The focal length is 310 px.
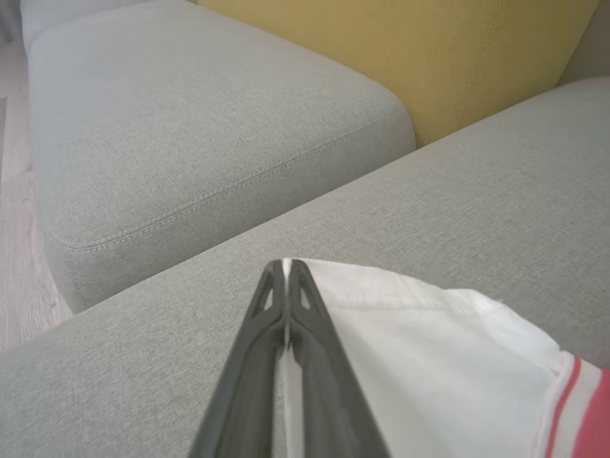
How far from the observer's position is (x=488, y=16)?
0.413 metres

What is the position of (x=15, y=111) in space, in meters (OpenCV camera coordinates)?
(-1.356, -0.555, 1.347)

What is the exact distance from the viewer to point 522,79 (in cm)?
49.8

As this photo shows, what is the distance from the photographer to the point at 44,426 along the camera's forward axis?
0.535 feet

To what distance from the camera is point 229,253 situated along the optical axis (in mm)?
267

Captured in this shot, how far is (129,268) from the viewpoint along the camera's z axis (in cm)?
33.0

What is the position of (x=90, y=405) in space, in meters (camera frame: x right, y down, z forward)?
(-0.129, 0.106, 0.170)

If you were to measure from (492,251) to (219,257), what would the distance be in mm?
211

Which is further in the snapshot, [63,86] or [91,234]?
[63,86]

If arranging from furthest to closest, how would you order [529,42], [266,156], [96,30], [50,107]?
1. [96,30]
2. [50,107]
3. [529,42]
4. [266,156]

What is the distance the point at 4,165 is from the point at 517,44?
4.922 ft

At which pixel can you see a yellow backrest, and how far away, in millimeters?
(449,58), 469 millimeters

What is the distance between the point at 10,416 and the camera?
16.9 cm

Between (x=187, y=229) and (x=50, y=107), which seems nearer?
(x=187, y=229)

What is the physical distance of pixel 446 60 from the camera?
1.553 ft

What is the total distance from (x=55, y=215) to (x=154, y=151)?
0.449 feet

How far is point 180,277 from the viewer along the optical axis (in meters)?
0.251

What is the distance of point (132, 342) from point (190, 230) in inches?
6.65
